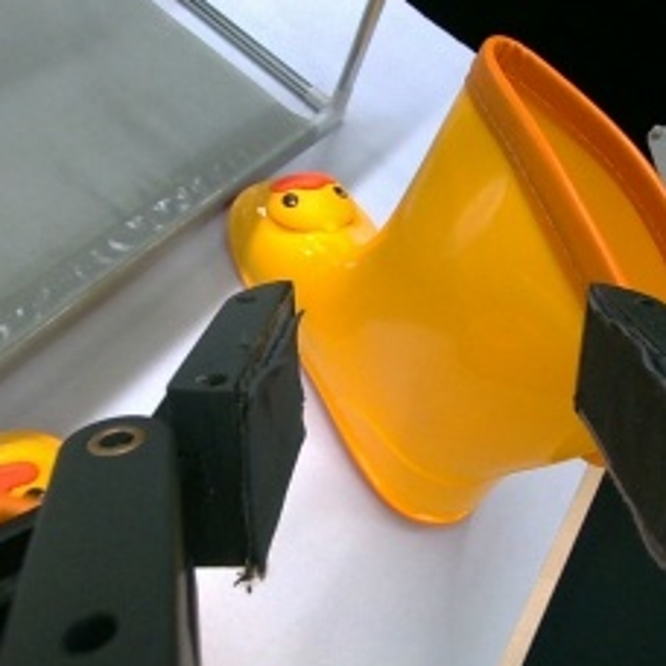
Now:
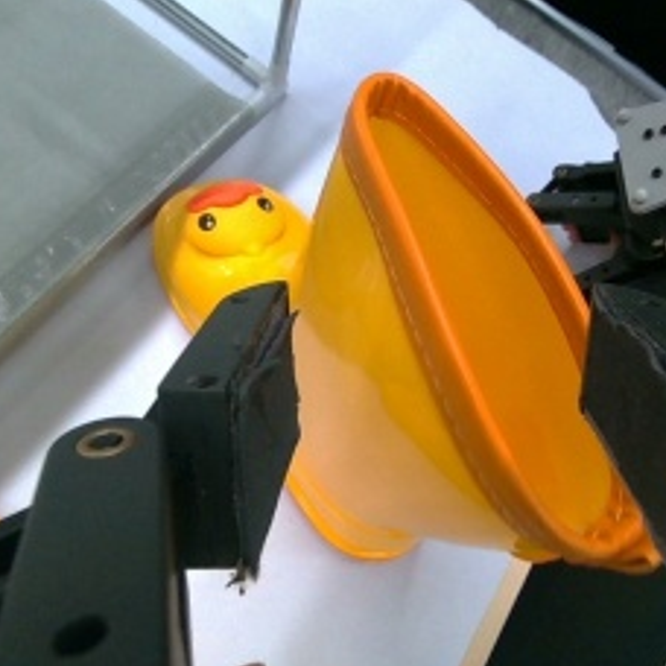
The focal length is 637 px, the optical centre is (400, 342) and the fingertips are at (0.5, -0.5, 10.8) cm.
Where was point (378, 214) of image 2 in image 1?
[520, 151]
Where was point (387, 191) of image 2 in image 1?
[530, 127]
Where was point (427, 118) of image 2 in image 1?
[544, 81]
